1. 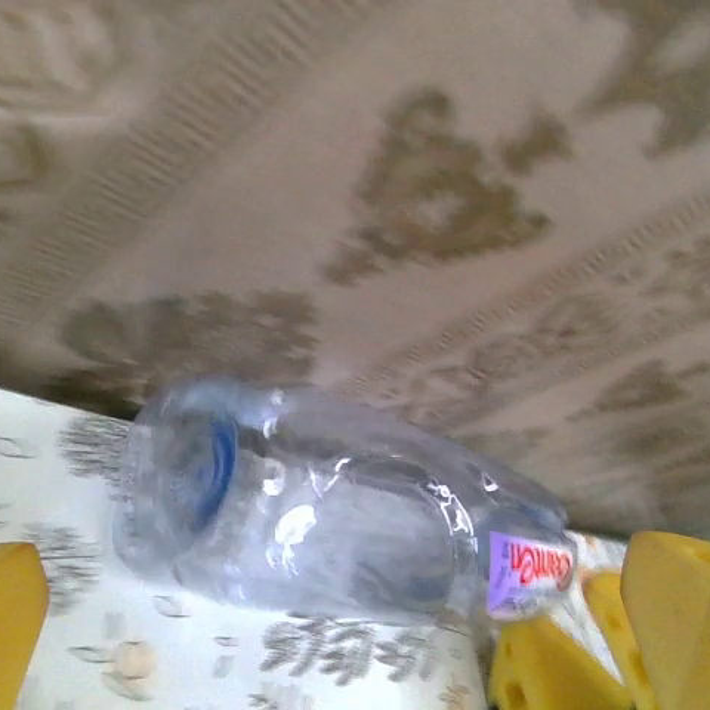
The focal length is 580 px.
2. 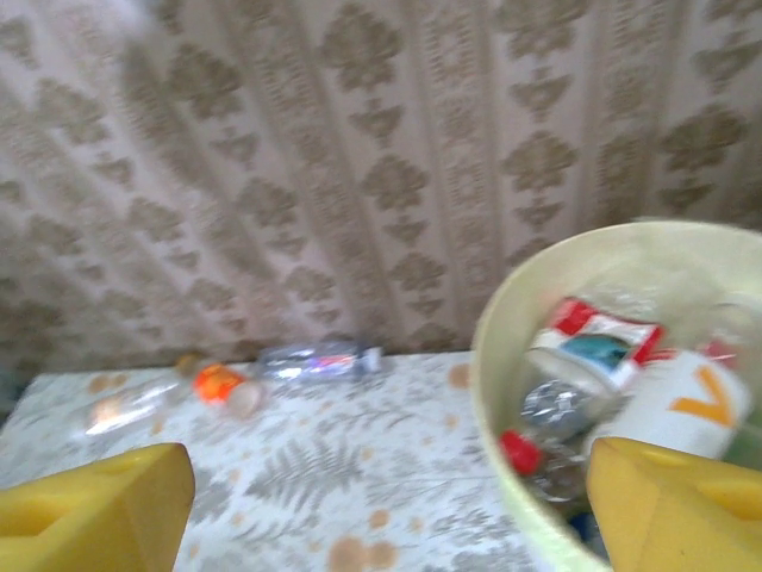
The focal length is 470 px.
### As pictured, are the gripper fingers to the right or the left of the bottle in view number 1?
left

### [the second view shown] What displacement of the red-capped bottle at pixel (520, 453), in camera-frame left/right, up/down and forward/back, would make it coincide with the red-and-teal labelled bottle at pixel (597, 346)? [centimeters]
6.4 centimetres to the right, then 7.6 centimetres up, then 1.7 centimetres forward

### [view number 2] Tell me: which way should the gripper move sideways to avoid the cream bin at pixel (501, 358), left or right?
left

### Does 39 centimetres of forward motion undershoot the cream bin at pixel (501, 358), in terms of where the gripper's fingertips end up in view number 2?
no

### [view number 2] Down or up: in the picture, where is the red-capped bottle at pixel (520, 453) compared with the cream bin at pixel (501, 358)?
down

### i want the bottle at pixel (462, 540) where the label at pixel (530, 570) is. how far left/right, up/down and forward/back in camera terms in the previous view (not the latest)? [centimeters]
2.3 centimetres to the right, then 1.1 centimetres down, then 0.6 centimetres forward

